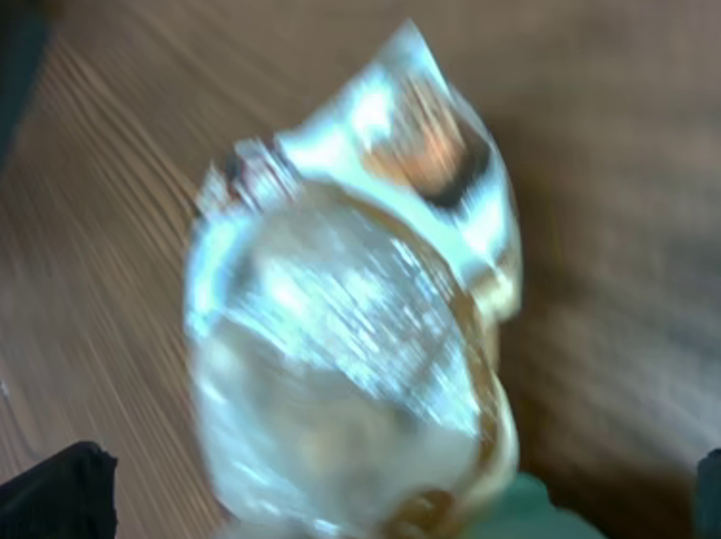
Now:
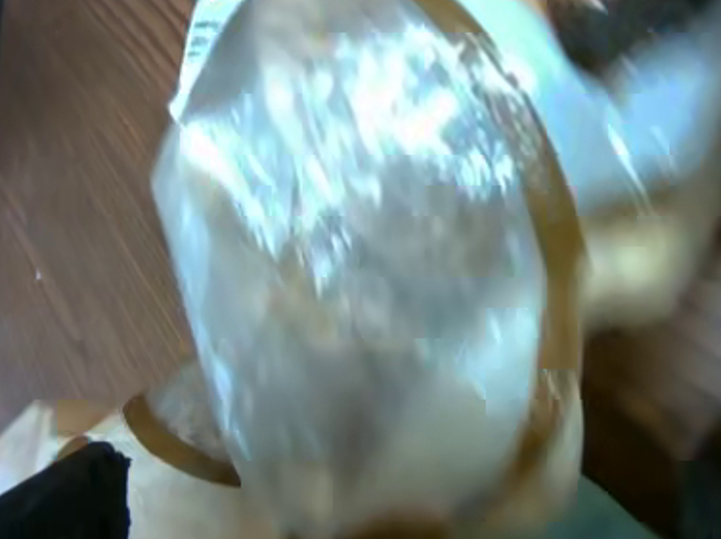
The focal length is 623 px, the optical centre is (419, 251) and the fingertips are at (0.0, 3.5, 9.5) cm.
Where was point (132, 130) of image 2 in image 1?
[129, 277]
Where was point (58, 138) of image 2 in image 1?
[49, 269]
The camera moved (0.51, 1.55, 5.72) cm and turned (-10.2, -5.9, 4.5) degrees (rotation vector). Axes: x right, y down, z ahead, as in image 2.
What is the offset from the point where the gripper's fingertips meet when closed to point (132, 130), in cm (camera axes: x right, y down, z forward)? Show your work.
Same point in image 1: (129, 277)
Lens distortion: small
Without the rotation = (129, 277) rotated by (10.2, 5.9, -4.5) degrees = (201, 186)
Disparity in x = 201 - 132 = 69 px
Pixels from centre = 201 - 419 = -218 px
Depth = (focal length · move right - pixels from centre · move ahead) / disparity = (623 · 0.51 - (-218) · 5.72) / 69 = (317.73 - (-1246.96)) / 69 = 1564.69 / 69 = 22.7 cm
Right of the camera = (x - centre x) · depth / focal length = (132 - 419) · 22.7 / 623 = -10.5 cm
Down from the camera = (y - centre y) · depth / focal length = (130 - 251) · 22.7 / 623 = -4.4 cm
Offset = (right, down, depth) - fingertips = (-10.5, -4.4, 22.7) - (0.0, 3.5, 9.5) = (-10.5, -7.9, 13.2) cm
Is that point where the fingertips would close? no
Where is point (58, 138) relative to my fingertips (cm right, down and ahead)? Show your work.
Same point in image 1: (49, 269)
Lens distortion: small
Without the rotation = (49, 269) rotated by (10.2, 5.9, -4.5) degrees = (127, 185)
Disparity in x = 127 - 58 = 69 px
Pixels from centre = 127 - 419 = -292 px
Depth = (focal length · move right - pixels from centre · move ahead) / disparity = (623 · 0.51 - (-292) · 5.72) / 69 = (317.73 - (-1670.24)) / 69 = 1987.97 / 69 = 28.8 cm
Right of the camera ≈ -16.9 cm
Down from the camera ≈ -5.3 cm
Offset = (right, down, depth) - fingertips = (-16.9, -5.3, 28.8) - (0.0, 3.5, 9.5) = (-16.9, -8.8, 19.3) cm
Is that point where the fingertips would close? no
